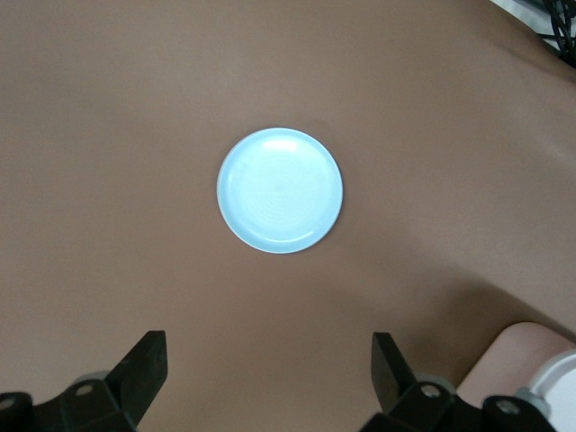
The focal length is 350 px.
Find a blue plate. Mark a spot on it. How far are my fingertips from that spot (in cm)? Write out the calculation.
Where the fingertips would meet: pixel (268, 351), depth ≈ 16.4 cm
Blue plate: pixel (279, 190), depth ≈ 53.5 cm
Ahead = object depth − fingertip depth = 53.5 − 16.4 = 37.1 cm
Right of the fingertips ≈ -0.7 cm
Down from the fingertips ≈ -10.7 cm
Total distance = √(ahead² + right² + down²) = √(37.1² + (-0.7)² + (-10.7)²) = 38.6 cm
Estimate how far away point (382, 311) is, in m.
0.55
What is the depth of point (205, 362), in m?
0.58
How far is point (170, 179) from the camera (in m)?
0.55
